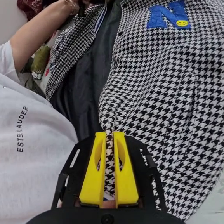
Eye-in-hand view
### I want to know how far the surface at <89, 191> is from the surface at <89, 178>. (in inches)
0.4 inches.

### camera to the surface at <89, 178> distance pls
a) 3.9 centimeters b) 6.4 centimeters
b)

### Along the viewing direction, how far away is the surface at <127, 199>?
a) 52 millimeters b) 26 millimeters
a)

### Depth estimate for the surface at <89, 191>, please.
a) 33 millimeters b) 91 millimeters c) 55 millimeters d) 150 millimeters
c)

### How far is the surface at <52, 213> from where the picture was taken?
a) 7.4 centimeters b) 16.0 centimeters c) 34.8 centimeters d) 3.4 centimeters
d)

